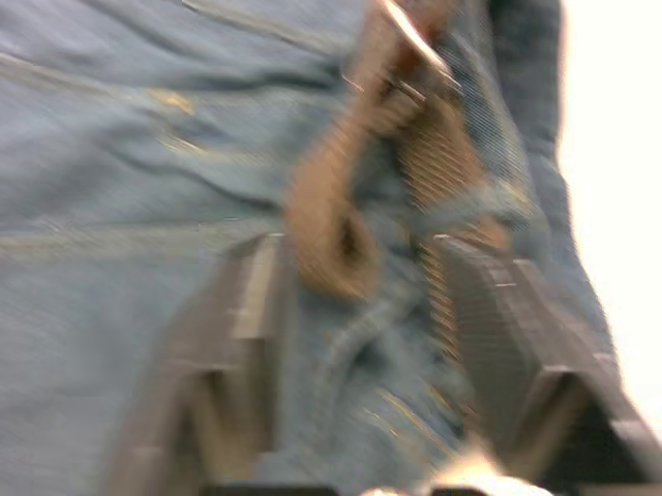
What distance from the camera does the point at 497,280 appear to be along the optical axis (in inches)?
2.84

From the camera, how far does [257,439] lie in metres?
0.069

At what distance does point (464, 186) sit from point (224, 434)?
0.117 m

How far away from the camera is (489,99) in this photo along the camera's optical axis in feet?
0.489

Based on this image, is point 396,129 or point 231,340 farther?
point 396,129

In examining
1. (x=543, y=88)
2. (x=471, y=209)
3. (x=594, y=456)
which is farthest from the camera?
(x=543, y=88)

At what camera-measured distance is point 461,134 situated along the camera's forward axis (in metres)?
0.147

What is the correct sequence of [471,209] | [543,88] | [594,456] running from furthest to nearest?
[543,88]
[471,209]
[594,456]

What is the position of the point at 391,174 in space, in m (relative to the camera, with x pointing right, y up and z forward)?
(0.024, 0.029, 0.160)

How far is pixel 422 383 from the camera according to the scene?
14.7 cm

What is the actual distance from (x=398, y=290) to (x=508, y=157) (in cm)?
6.3

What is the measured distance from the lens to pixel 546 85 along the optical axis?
196 mm

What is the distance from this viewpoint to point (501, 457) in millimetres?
71

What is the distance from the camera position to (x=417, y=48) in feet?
0.419

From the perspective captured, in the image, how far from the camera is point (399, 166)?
0.160 meters

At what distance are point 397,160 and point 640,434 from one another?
0.123m

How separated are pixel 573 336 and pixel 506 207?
0.281 ft

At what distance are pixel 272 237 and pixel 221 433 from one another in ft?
0.130

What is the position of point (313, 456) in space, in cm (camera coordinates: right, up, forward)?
(-0.6, -6.7, 13.0)

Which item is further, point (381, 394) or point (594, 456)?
point (381, 394)

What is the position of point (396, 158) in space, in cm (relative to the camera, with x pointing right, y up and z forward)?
(2.6, 3.5, 16.0)

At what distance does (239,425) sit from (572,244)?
176 millimetres

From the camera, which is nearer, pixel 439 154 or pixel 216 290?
pixel 216 290
